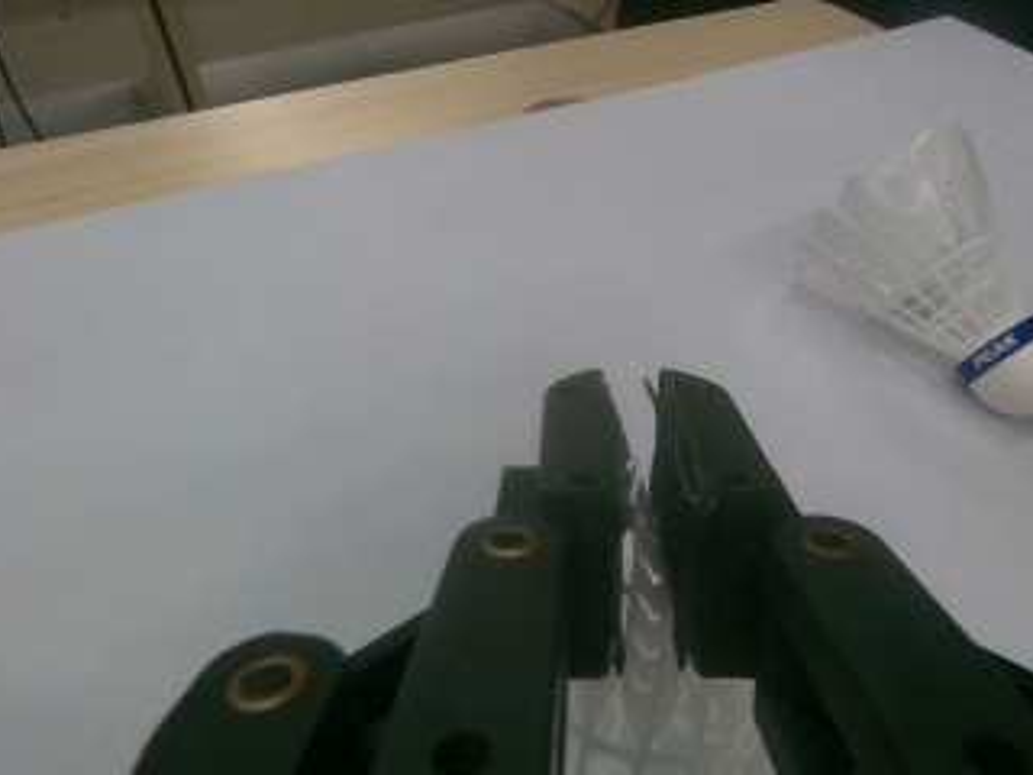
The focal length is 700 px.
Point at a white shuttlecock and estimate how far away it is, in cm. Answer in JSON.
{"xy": [902, 250], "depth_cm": 19.4}
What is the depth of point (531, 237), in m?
0.246
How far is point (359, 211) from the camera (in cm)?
25.0
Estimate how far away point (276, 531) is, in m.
0.164
